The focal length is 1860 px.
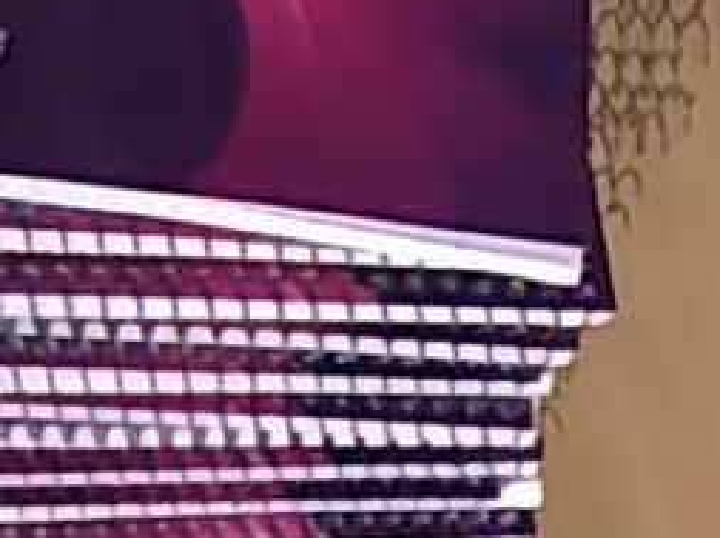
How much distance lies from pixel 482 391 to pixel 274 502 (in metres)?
0.06

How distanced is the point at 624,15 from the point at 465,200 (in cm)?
10.5

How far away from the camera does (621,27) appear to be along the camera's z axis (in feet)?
1.33

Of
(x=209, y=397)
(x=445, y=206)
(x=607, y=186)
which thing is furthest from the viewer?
(x=607, y=186)

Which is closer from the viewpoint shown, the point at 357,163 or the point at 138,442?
the point at 357,163

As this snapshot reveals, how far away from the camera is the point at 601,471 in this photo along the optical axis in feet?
1.78

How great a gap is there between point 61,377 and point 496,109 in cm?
9.6

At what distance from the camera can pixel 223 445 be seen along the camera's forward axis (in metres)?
0.37

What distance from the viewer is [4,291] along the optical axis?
1.080 ft

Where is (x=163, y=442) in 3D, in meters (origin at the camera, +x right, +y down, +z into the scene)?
(-0.039, 0.034, 0.373)

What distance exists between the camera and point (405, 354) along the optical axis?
0.35 m

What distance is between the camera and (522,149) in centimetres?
32.6

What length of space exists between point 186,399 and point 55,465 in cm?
3.8

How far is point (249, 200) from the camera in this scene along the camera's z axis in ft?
1.05

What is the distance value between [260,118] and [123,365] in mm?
53

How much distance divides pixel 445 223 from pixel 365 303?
1.06 inches

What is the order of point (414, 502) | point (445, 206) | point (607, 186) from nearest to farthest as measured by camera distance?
point (445, 206) → point (414, 502) → point (607, 186)

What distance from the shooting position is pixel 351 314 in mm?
339

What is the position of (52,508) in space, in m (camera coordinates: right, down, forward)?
(-0.063, 0.049, 0.386)

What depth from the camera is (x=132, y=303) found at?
33.2 centimetres

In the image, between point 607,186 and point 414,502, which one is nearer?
point 414,502

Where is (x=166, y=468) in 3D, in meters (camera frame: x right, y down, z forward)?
(-0.039, 0.040, 0.380)

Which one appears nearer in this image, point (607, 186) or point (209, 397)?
point (209, 397)
